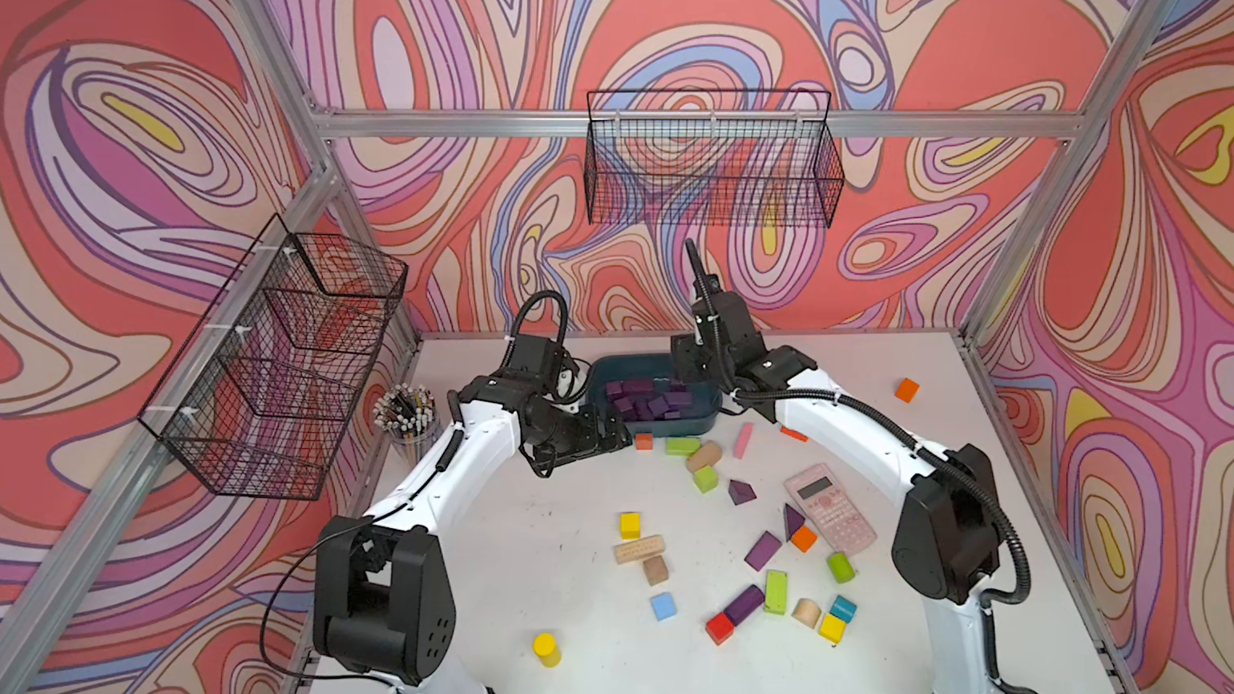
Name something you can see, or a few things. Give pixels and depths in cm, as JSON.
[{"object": "purple long brick", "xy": [752, 597], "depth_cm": 86.1}, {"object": "purple triangular prism", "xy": [739, 493], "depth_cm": 96.5}, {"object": "purple brick", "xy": [767, 546], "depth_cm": 92.6}, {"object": "purple brick tilted", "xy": [645, 410], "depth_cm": 107.3}, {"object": "yellow wooden cylinder", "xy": [546, 645], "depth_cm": 78.7}, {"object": "green cylinder near calculator", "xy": [839, 564], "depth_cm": 89.2}]
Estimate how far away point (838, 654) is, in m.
0.839
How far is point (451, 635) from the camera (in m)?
0.505
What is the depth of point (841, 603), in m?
0.856
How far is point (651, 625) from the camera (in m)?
0.864
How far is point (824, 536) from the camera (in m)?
0.943
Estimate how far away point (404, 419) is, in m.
0.865
